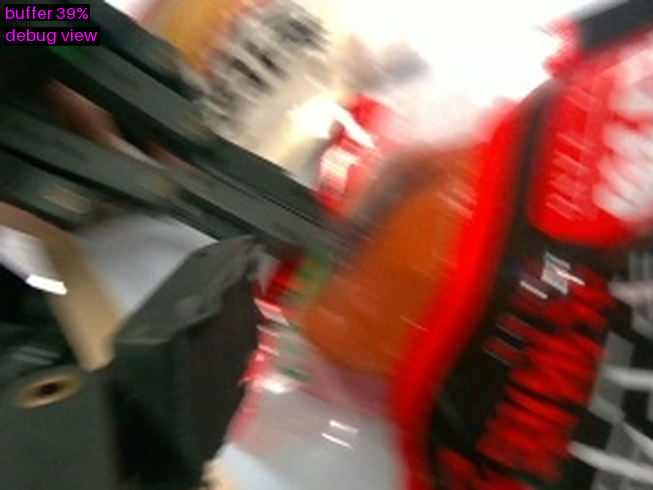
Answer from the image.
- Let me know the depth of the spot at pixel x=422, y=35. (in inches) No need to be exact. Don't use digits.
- seven inches
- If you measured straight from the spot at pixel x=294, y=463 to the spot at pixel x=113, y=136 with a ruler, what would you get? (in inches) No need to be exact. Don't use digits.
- four inches
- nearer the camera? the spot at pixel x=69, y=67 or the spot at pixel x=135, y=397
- the spot at pixel x=135, y=397
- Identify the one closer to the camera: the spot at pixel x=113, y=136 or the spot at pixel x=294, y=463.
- the spot at pixel x=294, y=463
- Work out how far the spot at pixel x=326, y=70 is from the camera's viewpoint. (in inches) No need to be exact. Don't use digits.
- seven inches
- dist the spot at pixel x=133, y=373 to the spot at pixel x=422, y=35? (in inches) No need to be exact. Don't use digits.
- six inches
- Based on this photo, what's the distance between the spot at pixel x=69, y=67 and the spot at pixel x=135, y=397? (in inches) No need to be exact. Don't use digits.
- five inches
